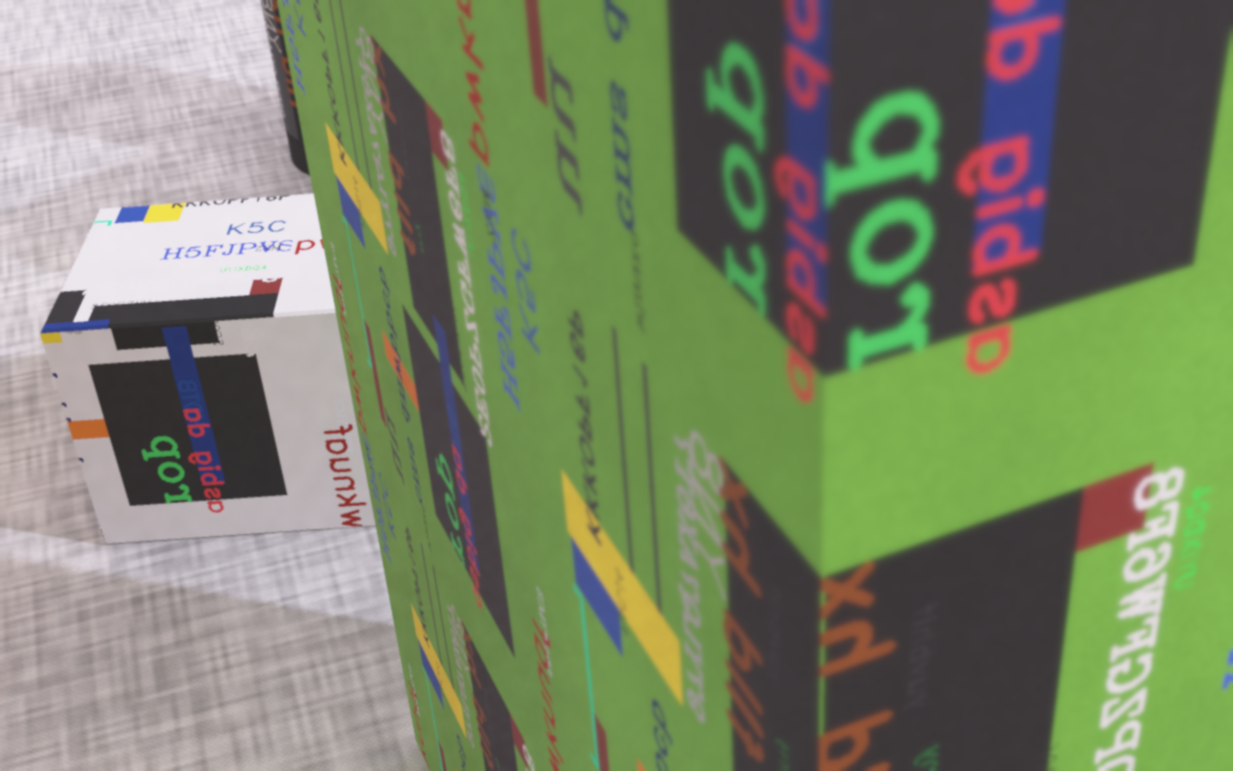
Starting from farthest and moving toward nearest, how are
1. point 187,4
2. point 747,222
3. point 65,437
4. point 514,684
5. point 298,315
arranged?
point 187,4, point 65,437, point 298,315, point 514,684, point 747,222

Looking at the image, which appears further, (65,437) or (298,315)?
(65,437)

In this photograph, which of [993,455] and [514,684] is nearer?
[993,455]

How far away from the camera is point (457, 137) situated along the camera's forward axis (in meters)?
0.194

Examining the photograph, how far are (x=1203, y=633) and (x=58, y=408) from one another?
1.432 ft

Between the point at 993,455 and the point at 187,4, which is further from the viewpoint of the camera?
the point at 187,4

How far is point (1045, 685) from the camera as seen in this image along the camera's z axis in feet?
0.475

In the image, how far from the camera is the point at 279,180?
64.3 cm

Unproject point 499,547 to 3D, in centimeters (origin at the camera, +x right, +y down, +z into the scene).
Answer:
(-1.7, 2.4, 23.6)

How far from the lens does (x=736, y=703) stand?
0.154m

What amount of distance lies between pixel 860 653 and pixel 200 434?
1.098ft

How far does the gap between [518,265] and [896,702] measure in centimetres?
7.0

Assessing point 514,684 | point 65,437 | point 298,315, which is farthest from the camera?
point 65,437

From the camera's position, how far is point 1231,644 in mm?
153

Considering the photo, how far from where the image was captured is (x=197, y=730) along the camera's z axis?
0.399m

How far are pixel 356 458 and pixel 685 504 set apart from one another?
0.304 m

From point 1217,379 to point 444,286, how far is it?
11.6 centimetres

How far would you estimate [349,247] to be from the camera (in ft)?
0.938

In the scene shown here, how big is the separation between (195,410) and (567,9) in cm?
31.3

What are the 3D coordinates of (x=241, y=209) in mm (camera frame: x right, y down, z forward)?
(-108, -51, 468)

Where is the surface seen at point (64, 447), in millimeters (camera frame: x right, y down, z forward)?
(-170, 19, 501)

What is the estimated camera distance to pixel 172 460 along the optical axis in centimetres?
44.4

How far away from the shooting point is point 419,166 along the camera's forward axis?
0.711ft
